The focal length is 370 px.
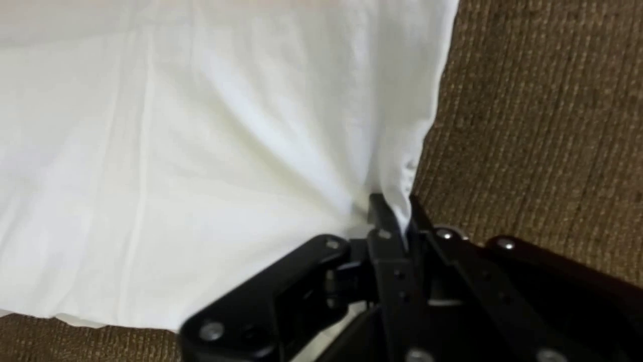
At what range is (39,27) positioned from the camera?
212 mm

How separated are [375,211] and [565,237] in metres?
0.079

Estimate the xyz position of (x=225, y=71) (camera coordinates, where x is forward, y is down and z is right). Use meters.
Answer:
(0.165, -0.050, -0.044)

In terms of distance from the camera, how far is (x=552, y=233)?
152 millimetres

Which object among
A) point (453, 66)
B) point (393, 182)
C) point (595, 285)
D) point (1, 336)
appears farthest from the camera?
point (1, 336)

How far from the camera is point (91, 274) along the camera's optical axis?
17.2 centimetres

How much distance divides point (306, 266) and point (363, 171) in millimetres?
56

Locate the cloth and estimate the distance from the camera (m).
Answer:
[201, 166], 0.168 m

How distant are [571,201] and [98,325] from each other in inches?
8.89

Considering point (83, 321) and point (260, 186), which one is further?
point (83, 321)

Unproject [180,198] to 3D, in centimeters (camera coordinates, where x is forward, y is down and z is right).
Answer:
(16.8, 0.7, -6.5)

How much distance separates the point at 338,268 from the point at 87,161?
0.143 m

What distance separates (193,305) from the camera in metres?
0.160

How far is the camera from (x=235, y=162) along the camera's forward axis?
6.40 inches

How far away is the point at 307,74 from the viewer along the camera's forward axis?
0.514 ft

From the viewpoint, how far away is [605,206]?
15.0cm

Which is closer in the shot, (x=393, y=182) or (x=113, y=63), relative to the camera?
(x=393, y=182)

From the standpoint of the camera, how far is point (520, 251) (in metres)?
0.116
